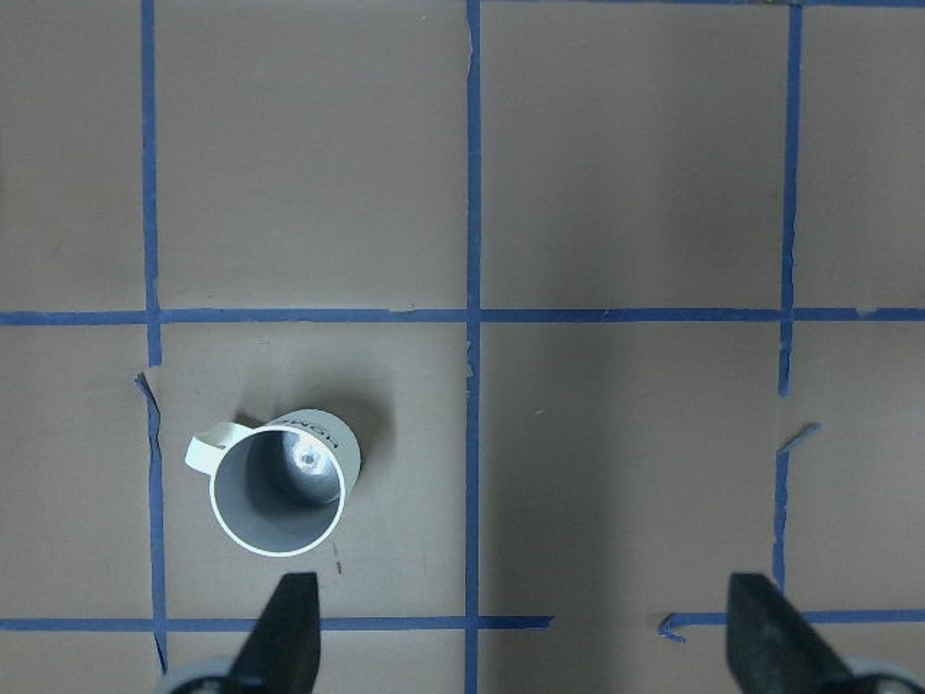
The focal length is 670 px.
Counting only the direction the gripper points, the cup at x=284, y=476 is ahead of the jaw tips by 13.7 inches.
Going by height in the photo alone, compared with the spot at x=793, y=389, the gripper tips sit lower.
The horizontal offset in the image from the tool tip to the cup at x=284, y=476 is 6.0 inches to the left.
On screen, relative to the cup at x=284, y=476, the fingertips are lower.
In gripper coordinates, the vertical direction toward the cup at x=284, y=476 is down.
